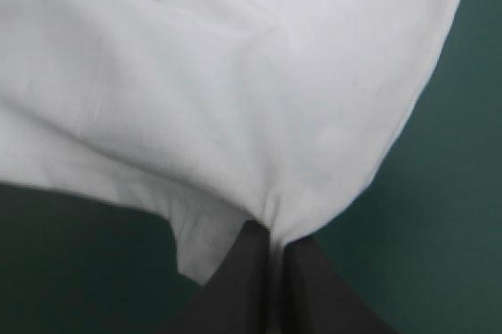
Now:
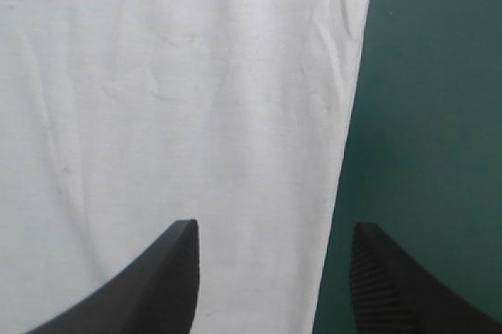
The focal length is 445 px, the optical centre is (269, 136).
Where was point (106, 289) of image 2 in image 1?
on the gripper
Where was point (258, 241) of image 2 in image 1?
out of view
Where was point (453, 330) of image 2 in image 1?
on the gripper
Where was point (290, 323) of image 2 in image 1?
out of view
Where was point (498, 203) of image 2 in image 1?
out of view
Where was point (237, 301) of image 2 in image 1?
out of view
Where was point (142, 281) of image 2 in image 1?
on the gripper
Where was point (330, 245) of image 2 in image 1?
out of view
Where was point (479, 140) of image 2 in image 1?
out of view
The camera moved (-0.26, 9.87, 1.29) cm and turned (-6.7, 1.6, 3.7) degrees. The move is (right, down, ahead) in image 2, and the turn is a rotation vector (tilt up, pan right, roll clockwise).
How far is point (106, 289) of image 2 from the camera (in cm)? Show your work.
Match in image 1: it moves with the camera, so can't triangulate
Depth by eye ≈ 8.4 cm
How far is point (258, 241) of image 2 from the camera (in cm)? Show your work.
Match in image 1: out of view, so can't triangulate
Depth by eye ≈ 24.9 cm
